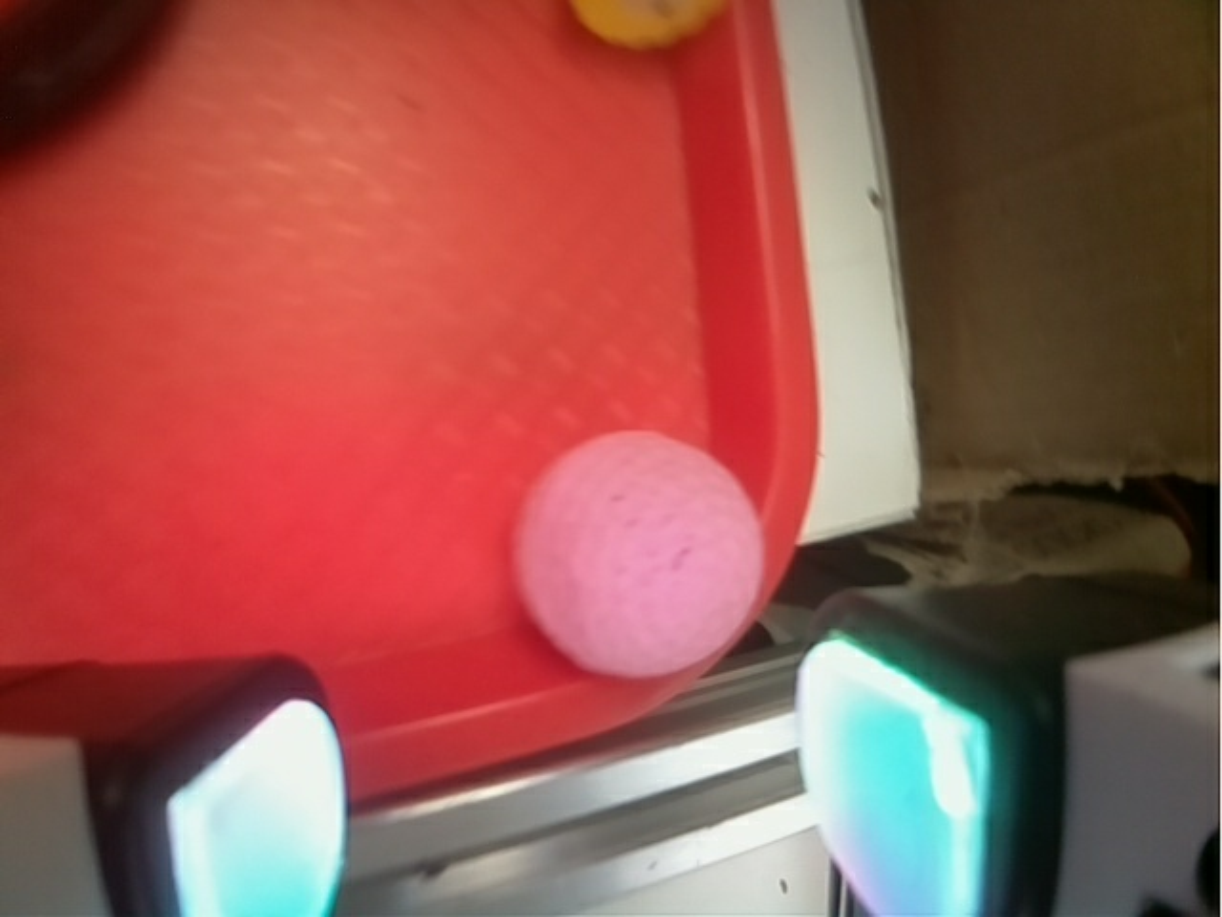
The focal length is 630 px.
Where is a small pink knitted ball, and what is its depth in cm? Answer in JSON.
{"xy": [642, 553], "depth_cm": 9.4}
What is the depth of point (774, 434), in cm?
12.6
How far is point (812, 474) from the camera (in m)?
0.128
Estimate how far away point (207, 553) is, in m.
0.105
